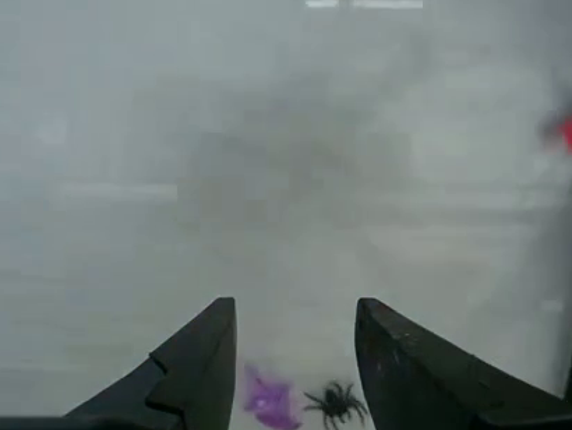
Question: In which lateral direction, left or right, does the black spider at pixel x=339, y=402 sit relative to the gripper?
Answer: right

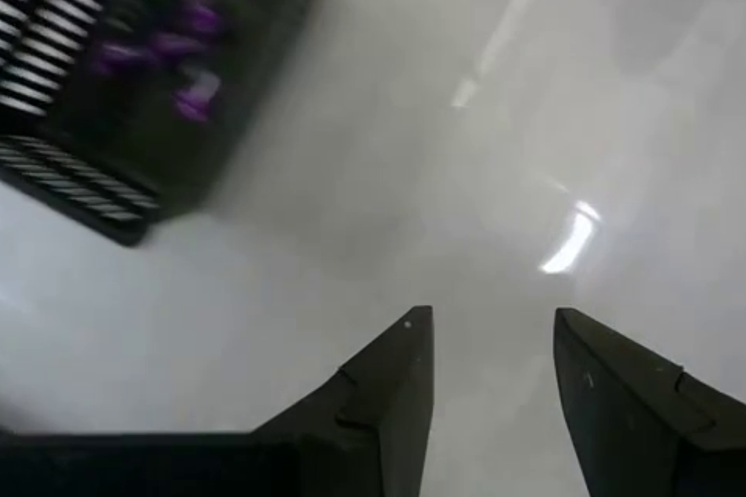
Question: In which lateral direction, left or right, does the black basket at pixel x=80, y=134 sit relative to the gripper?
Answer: left

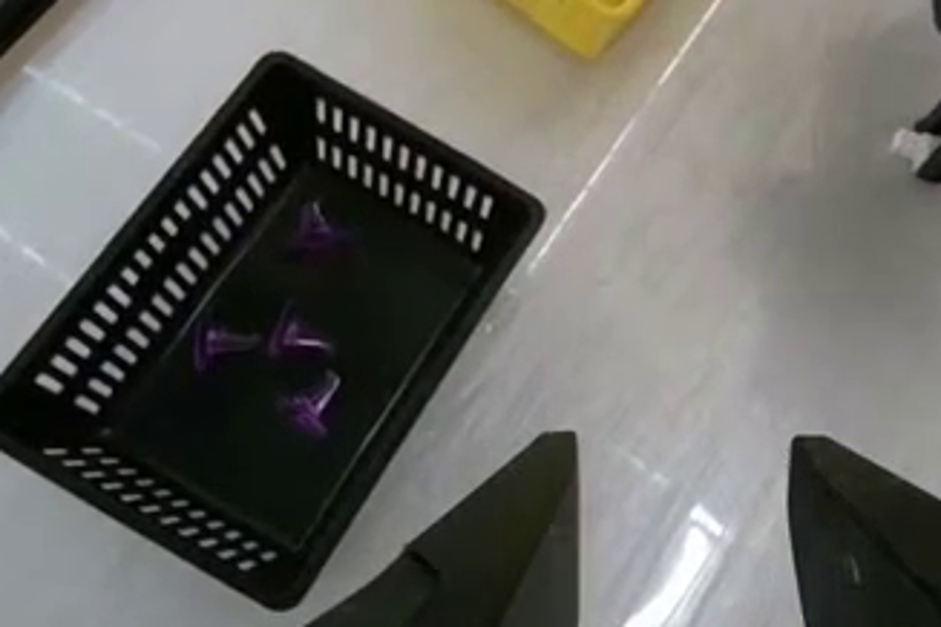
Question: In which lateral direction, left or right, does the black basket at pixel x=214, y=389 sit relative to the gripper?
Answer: left

